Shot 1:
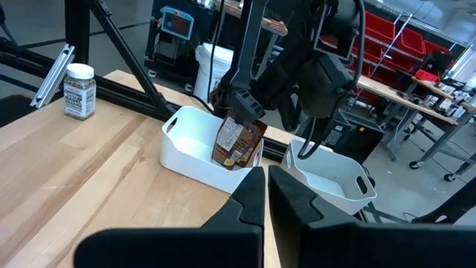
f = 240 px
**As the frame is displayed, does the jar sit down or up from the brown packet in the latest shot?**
up

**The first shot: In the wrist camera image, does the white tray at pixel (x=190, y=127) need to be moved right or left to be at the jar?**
left

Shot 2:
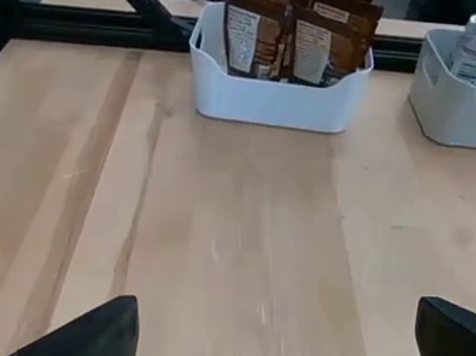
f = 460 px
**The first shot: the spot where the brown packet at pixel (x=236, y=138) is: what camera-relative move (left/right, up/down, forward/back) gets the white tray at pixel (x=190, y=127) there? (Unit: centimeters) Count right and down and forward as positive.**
[11.0, 2.5, -12.0]

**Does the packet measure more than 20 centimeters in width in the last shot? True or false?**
false

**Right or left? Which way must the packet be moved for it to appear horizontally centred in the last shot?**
left

